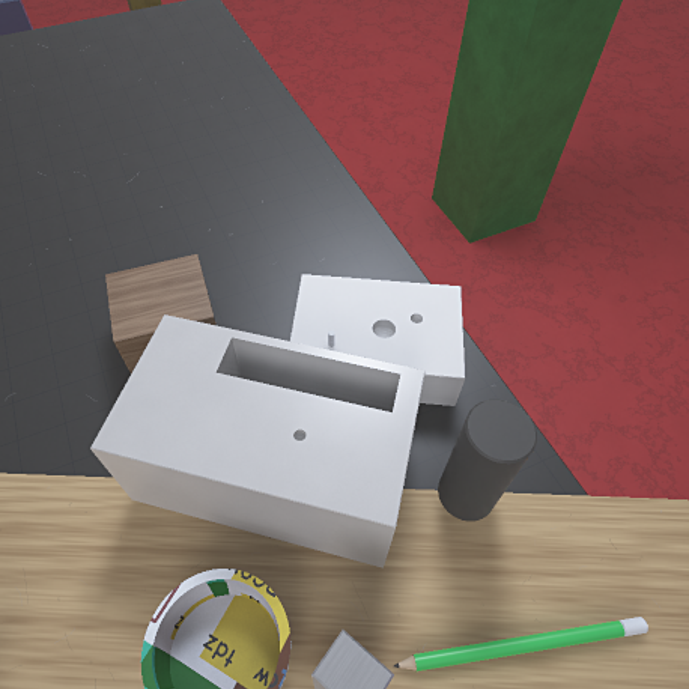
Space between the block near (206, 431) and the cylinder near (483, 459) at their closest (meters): 0.023 m
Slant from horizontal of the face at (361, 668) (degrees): 0 degrees
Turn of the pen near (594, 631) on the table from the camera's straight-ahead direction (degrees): 79 degrees
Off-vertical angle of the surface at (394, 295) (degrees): 90 degrees
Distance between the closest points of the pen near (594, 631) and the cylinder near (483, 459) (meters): 0.061 m
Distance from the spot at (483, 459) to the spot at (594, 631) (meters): 0.114 m
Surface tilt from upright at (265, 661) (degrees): 90 degrees
